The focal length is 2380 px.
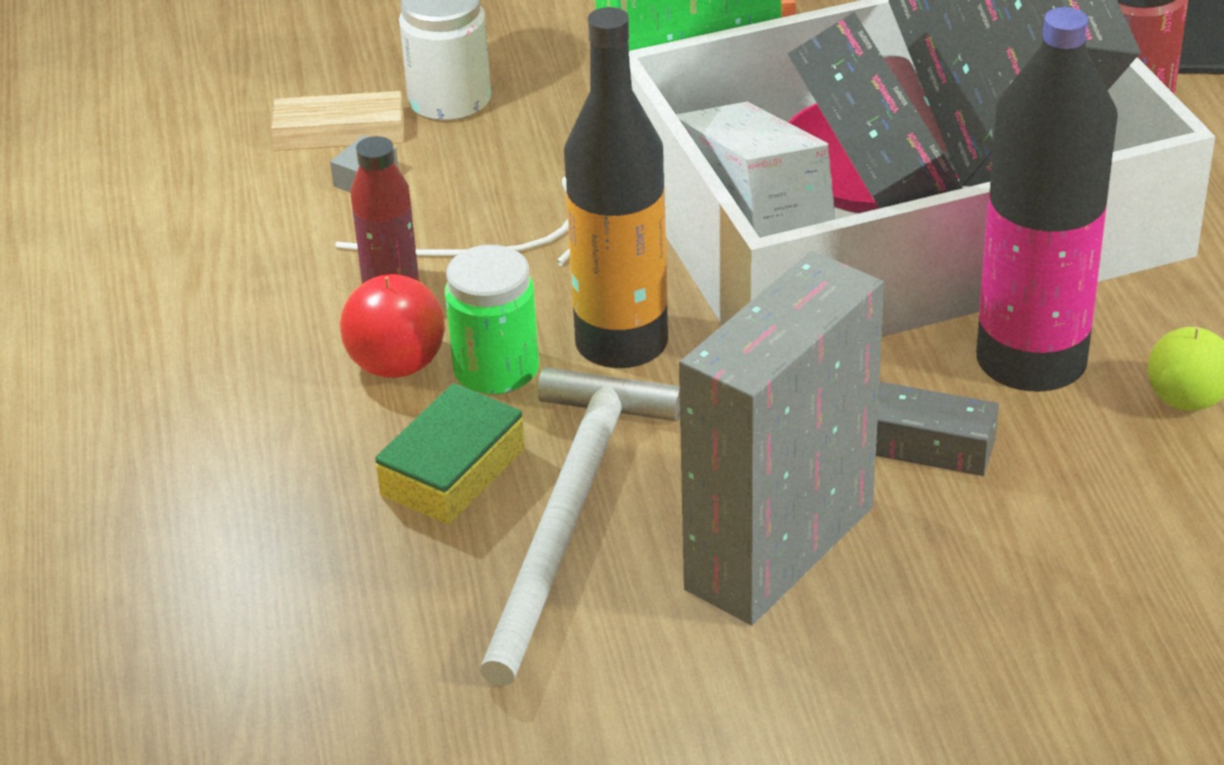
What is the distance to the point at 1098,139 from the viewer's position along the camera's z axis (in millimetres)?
1715

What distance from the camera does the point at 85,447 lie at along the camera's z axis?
1.848m

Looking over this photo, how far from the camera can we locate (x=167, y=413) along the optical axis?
6.152ft

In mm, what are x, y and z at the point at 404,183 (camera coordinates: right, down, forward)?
(-167, -161, 1924)

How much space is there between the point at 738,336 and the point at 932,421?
0.256 m

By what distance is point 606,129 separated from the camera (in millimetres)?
1768

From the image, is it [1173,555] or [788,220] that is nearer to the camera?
[1173,555]

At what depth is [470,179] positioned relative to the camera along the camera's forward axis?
2.106 m

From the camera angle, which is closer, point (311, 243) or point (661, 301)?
point (661, 301)

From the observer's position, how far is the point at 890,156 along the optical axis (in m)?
1.853

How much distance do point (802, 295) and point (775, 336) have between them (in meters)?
0.047

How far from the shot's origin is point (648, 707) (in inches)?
63.82

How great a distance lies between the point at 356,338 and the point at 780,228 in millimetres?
344

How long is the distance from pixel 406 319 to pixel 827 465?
1.228 feet

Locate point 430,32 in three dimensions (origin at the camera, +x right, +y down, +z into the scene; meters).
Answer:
(-0.161, -0.311, 2.116)

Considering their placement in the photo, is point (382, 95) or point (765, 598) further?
point (382, 95)

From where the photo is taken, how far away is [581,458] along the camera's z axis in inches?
70.06

